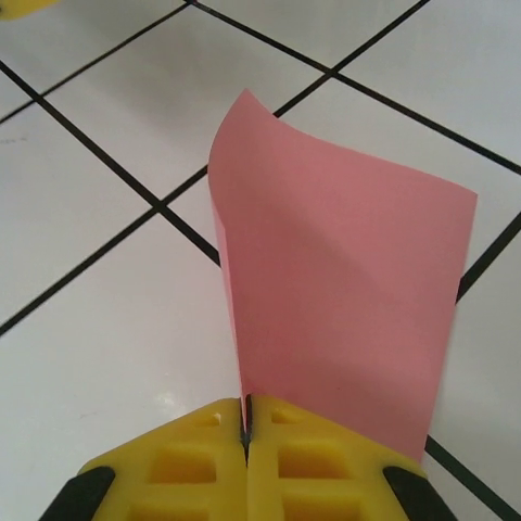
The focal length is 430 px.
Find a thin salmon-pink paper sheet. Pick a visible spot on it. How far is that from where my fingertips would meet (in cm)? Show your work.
Where the fingertips would meet: pixel (247, 423), depth ≈ 9.3 cm
Thin salmon-pink paper sheet: pixel (343, 243), depth ≈ 14.6 cm
Ahead = object depth - fingertip depth = 14.6 - 9.3 = 5.3 cm
Right of the fingertips ≈ 3.4 cm
Down from the fingertips ≈ -4.2 cm
Distance = √(ahead² + right² + down²) = √(5.3² + 3.4² + (-4.2)²) = 7.6 cm
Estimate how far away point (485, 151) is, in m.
0.161
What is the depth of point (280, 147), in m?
0.172
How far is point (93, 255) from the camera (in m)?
0.158
